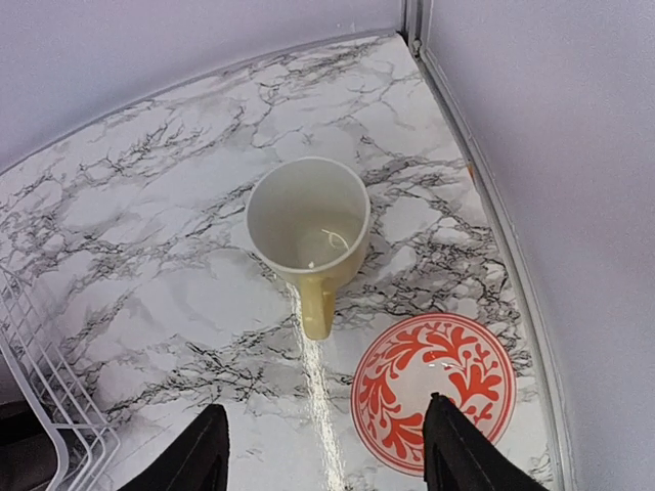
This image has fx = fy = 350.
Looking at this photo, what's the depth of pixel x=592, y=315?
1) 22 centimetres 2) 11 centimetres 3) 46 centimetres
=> 1) 22 centimetres
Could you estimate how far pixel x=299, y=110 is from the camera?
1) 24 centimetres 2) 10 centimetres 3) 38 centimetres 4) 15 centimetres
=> 3) 38 centimetres
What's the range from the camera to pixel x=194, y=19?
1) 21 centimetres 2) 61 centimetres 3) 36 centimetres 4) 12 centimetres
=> 3) 36 centimetres
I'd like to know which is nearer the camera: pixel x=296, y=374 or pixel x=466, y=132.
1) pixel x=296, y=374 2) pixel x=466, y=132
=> 1) pixel x=296, y=374
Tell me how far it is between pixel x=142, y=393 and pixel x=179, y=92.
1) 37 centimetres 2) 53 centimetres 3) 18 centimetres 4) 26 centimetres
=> 1) 37 centimetres
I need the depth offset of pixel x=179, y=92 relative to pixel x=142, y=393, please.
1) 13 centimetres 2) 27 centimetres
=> 1) 13 centimetres
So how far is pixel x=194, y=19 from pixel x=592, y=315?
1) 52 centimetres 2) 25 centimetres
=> 1) 52 centimetres
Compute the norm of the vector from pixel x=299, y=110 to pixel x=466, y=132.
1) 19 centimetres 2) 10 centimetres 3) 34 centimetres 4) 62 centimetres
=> 1) 19 centimetres
